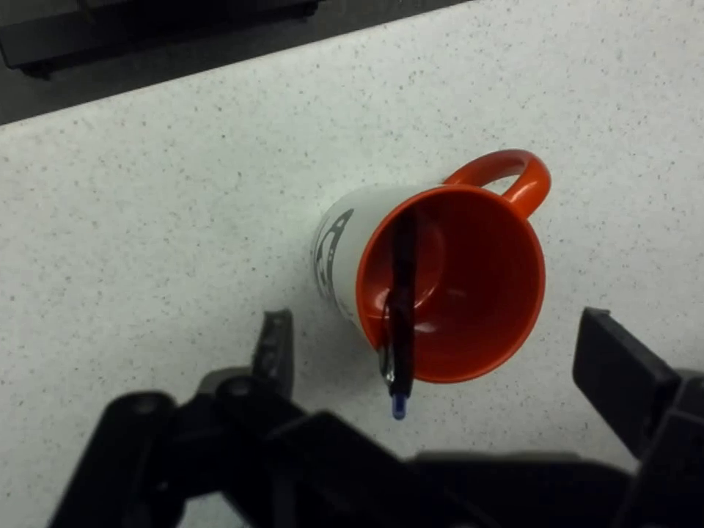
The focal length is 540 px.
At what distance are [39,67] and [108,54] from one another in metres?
0.130

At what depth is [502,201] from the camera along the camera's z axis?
0.223 meters

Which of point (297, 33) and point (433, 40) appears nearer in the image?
point (433, 40)

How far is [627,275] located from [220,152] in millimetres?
269

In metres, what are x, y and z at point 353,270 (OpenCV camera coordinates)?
(0.000, 0.003, 0.219)

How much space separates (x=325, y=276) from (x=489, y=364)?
91 millimetres

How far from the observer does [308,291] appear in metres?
0.308

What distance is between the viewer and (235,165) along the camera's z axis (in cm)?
28.9

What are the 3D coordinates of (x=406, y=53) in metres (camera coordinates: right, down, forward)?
(0.030, -0.119, 0.304)

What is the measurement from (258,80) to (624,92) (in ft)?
0.740

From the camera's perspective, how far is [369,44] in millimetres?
299

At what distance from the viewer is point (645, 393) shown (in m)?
0.129

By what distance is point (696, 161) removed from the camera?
1.186 feet

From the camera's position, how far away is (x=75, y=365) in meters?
0.281

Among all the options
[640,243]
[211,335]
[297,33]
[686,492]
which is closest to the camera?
[686,492]

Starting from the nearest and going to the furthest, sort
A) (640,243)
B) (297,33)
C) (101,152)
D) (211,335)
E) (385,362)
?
(385,362), (101,152), (211,335), (640,243), (297,33)

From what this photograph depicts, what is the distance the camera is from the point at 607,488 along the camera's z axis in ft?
0.297

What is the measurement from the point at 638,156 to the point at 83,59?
3.469 feet

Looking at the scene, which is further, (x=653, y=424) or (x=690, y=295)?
(x=690, y=295)

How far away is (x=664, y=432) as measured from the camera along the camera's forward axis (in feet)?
0.316

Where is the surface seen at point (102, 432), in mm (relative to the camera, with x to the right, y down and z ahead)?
(-47, 32, 99)

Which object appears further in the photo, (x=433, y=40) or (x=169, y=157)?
(x=433, y=40)

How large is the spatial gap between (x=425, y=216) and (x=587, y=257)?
11.8 cm
